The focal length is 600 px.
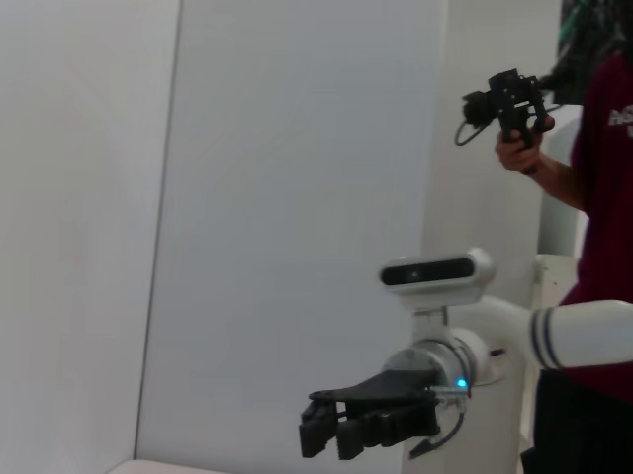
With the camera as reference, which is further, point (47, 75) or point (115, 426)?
point (115, 426)

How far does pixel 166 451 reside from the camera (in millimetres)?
967

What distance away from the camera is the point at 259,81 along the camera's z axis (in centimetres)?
95.4

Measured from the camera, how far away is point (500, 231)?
1222 millimetres

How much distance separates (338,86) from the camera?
0.930 m

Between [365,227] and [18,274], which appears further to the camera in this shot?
[365,227]

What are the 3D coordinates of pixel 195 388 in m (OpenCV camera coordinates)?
(-0.183, 0.238, 0.965)

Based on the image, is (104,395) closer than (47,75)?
No

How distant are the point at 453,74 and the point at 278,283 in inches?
17.83

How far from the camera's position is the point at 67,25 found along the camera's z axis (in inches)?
28.99

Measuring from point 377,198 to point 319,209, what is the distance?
0.090m

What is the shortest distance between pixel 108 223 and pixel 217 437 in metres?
0.378

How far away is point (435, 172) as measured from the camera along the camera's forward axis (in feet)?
3.116

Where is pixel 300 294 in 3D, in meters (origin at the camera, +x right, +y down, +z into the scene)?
(-0.015, 0.086, 0.939)

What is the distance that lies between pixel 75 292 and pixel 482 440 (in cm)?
77.2

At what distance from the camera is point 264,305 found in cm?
94.9

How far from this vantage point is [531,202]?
130.2 cm

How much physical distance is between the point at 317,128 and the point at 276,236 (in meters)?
0.180

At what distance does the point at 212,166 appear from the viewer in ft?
3.170

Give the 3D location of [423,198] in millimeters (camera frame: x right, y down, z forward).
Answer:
(173, -62, 916)

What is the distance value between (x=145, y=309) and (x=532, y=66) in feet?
3.044
